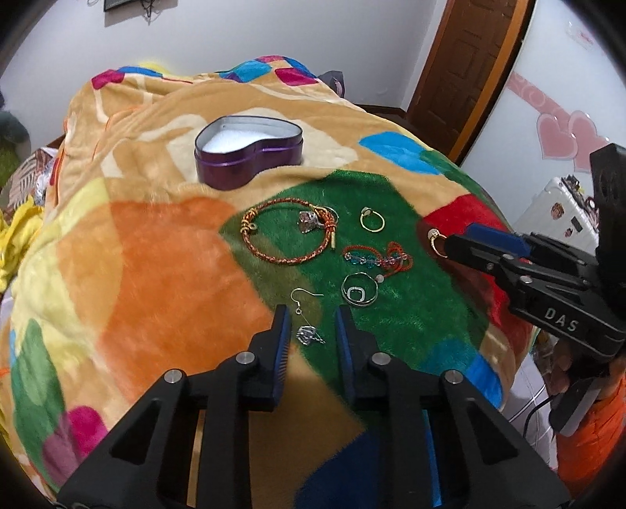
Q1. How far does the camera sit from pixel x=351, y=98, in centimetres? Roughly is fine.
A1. 165 cm.

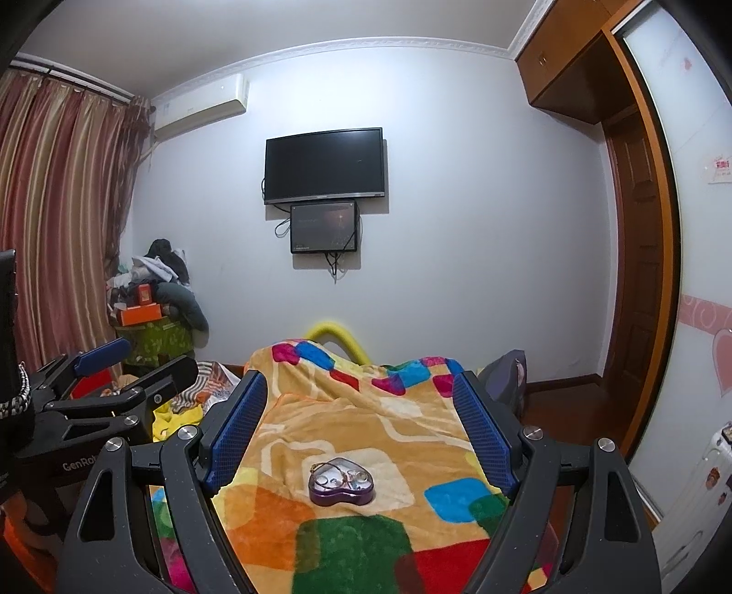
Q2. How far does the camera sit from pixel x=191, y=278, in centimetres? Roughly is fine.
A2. 180 cm.

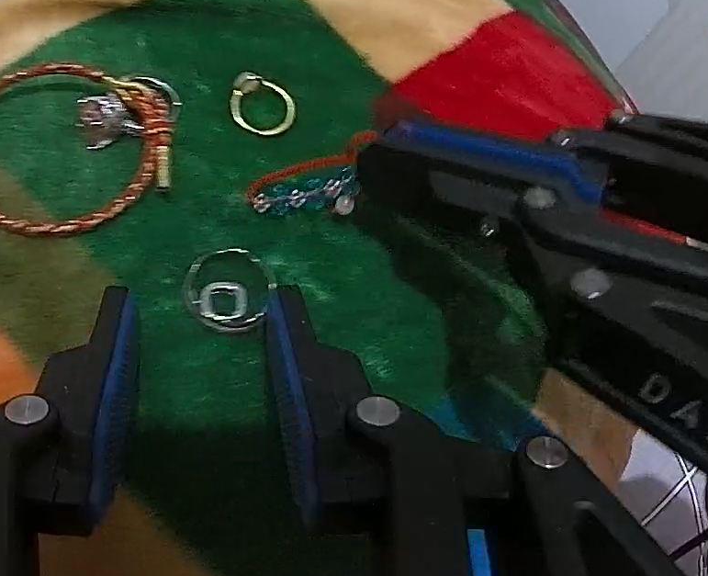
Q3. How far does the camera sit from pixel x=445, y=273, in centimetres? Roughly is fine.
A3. 17 cm.

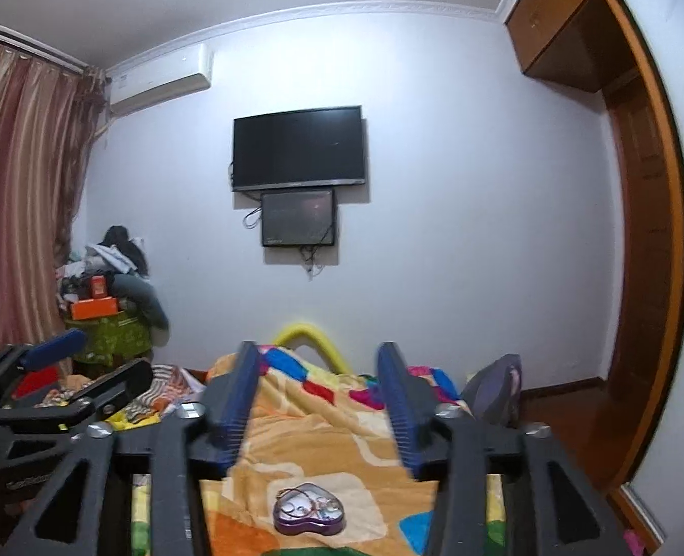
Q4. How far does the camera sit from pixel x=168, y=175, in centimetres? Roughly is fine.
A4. 171 cm.

